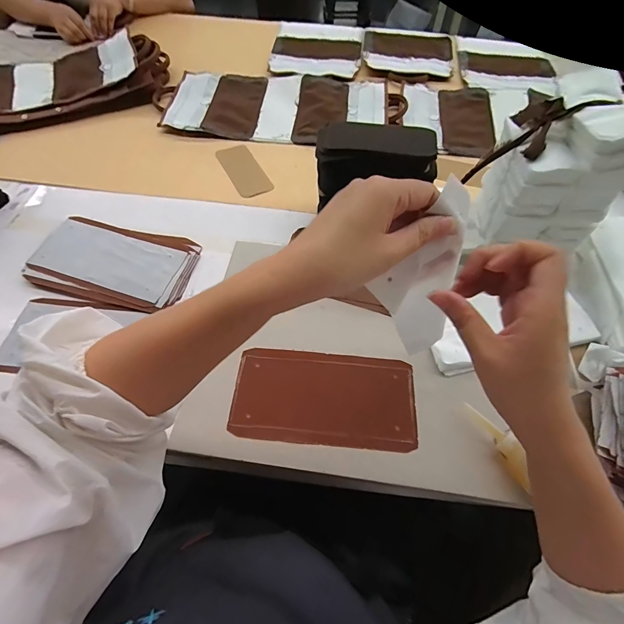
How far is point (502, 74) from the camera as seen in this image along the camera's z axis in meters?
0.89

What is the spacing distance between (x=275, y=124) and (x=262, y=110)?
0.214ft

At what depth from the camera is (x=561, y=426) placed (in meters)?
0.22

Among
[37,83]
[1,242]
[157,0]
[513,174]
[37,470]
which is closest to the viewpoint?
[37,470]

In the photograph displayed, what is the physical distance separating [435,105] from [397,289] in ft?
2.47

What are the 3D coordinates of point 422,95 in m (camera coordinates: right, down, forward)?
(0.269, -0.524, 0.826)

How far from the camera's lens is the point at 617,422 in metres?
0.41

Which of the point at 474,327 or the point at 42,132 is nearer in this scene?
the point at 474,327

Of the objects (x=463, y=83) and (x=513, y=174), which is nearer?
(x=513, y=174)

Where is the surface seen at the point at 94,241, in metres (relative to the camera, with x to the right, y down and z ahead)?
(-0.373, -0.121, 0.584)

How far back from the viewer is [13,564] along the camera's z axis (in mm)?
193

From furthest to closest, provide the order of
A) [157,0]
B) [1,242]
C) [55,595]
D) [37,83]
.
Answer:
[157,0] → [37,83] → [1,242] → [55,595]

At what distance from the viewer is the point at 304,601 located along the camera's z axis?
279 millimetres

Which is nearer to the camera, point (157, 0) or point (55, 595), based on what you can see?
point (55, 595)

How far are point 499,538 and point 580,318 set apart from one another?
0.41 meters

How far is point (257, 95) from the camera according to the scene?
0.84 m

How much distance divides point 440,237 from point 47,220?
705 millimetres

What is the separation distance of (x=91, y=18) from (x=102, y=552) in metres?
1.31

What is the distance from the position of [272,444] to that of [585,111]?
0.60 meters

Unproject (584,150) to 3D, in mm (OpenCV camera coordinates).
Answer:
(353, -208, 440)

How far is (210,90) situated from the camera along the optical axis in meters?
0.85

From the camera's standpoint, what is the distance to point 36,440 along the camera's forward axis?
0.23m

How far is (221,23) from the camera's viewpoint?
39.86 inches
